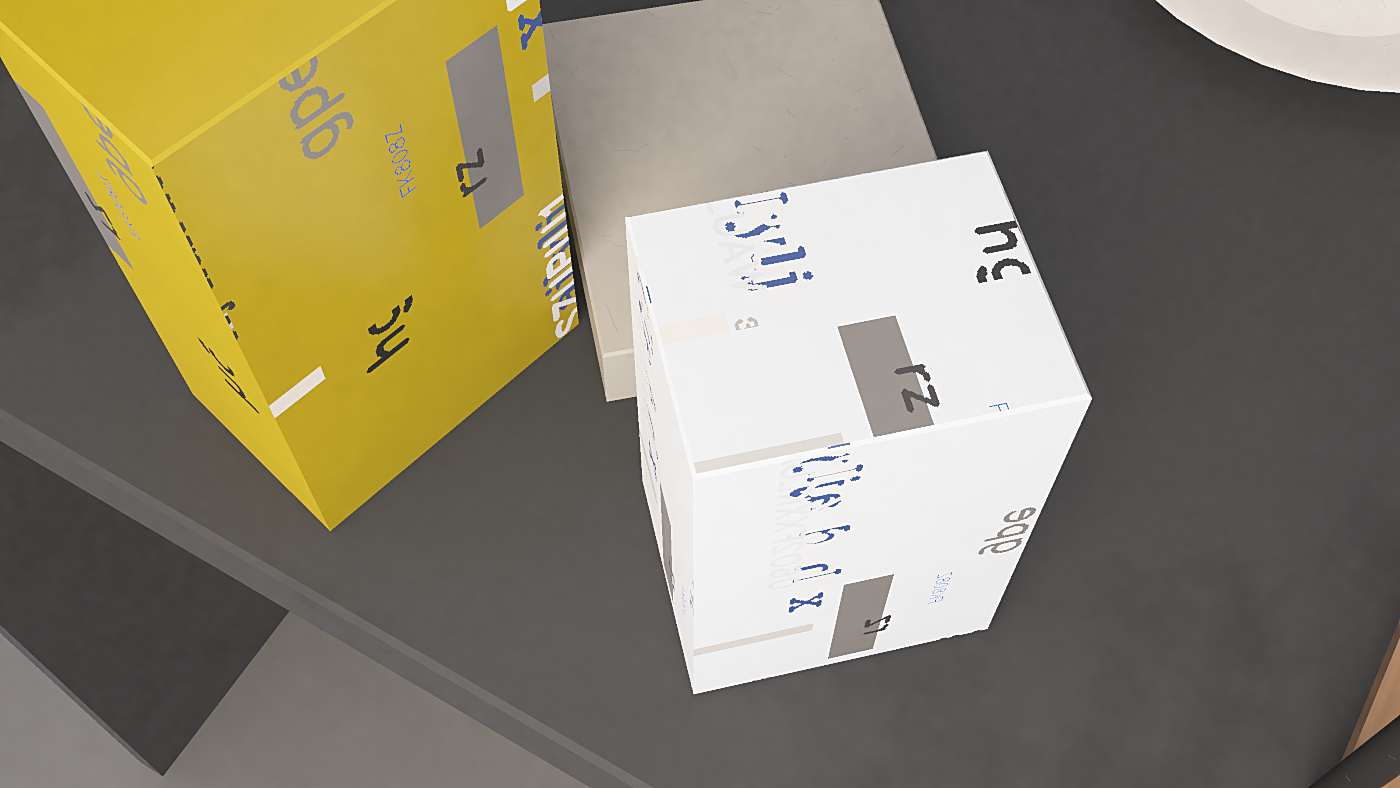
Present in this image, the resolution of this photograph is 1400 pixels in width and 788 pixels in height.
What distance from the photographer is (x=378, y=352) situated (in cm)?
36.7

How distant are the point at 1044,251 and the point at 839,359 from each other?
183mm

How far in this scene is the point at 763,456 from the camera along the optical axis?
0.920ft

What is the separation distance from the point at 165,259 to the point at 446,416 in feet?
0.356

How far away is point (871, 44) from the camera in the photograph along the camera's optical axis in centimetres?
46.1

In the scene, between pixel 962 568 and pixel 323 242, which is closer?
pixel 323 242

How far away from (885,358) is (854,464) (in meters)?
0.022

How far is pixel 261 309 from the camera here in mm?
321

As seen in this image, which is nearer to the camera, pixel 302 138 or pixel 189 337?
pixel 302 138

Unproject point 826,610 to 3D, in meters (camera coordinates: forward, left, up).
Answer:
(0.352, -0.030, -0.051)

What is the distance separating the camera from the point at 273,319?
0.327m

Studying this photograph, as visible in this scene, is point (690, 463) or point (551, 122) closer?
point (690, 463)

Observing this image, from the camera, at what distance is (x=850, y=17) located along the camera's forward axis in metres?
0.467

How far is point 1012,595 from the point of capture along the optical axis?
396 mm

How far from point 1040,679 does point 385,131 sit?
0.695ft

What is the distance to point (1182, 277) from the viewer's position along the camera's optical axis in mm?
448

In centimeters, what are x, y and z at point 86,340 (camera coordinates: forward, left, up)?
(43.6, 17.8, 1.6)
